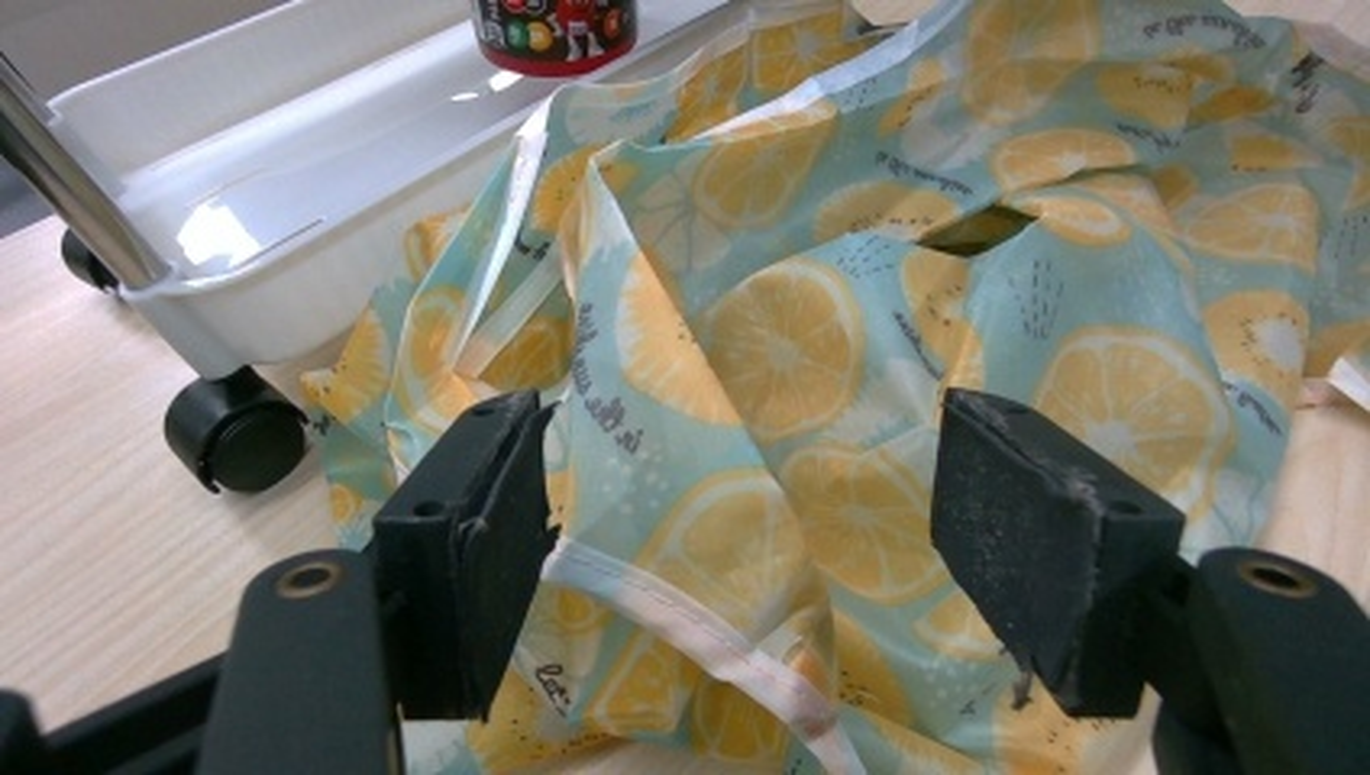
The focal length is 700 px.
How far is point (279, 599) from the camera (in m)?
0.062
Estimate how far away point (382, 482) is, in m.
0.210
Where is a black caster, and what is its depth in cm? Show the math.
Position in the image: (234, 424)
Endpoints: (189, 385), (280, 477)
Span in pixels = sqrt((280 - 189)^2 + (477 - 385)^2) = 129 px
Physical span: about 3.9 cm
Depth = focal length * physical span / span in pixels = 700 * 3.9 / 129 = 21.2 cm
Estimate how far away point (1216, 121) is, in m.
0.230
